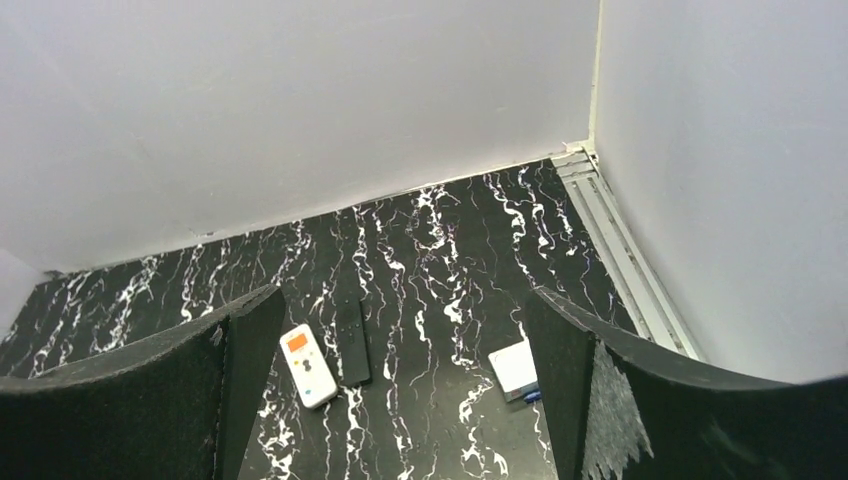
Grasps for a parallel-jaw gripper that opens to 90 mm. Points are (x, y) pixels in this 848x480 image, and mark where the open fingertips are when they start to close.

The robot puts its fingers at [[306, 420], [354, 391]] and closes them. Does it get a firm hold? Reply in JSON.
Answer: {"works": false, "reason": "slips"}

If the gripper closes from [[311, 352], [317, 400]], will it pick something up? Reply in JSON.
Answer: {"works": false, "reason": "too_narrow"}

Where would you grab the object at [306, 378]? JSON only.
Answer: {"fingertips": [[290, 380], [331, 355]]}

